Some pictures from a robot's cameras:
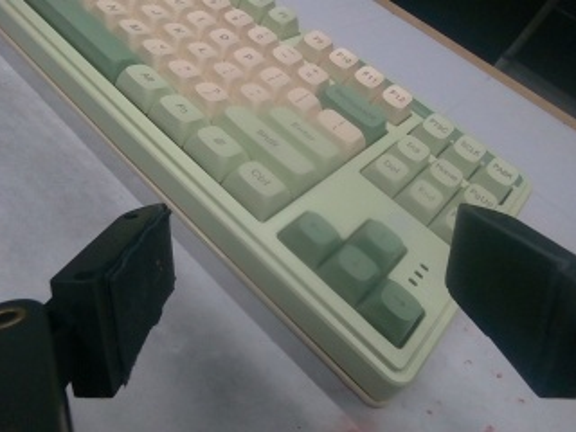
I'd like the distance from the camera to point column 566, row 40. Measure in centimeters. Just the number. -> 130.4
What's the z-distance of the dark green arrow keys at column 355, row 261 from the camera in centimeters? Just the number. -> 14.0
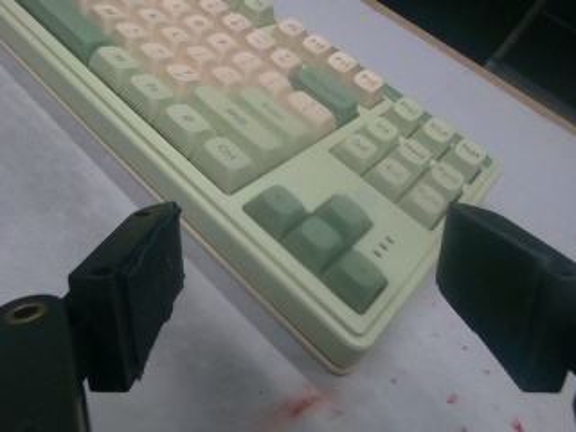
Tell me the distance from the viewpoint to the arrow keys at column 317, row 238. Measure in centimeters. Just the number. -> 14.0
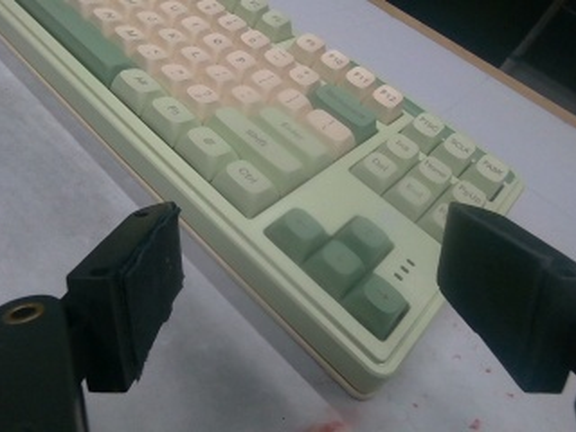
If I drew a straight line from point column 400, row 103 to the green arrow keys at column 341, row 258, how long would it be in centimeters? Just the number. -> 11.1
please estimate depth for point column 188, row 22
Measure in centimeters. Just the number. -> 21.5
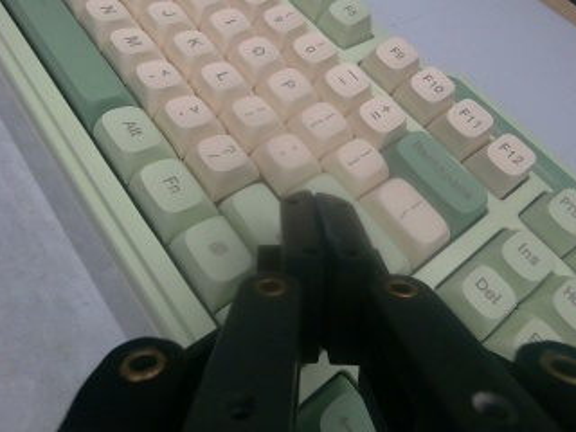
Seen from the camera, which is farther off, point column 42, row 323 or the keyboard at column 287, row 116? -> keyboard at column 287, row 116
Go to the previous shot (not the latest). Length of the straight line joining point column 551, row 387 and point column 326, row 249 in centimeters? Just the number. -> 8.0
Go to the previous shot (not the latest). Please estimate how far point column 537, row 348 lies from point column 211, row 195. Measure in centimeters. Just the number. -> 11.6
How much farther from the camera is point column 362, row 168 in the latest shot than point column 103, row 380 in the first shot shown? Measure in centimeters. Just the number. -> 6.0
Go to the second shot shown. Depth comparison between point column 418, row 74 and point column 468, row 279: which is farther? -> point column 418, row 74
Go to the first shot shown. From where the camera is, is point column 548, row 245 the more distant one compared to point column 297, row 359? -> Nope
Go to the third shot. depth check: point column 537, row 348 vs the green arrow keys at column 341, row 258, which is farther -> green arrow keys at column 341, row 258
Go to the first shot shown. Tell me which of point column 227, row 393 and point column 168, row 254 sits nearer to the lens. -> point column 168, row 254
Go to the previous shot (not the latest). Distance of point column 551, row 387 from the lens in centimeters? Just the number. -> 7.3
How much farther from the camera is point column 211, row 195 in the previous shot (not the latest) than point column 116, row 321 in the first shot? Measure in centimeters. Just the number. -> 8.6
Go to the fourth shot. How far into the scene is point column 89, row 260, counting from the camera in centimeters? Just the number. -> 12.2
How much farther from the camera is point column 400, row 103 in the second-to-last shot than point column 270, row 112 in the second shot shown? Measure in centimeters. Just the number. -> 3.3
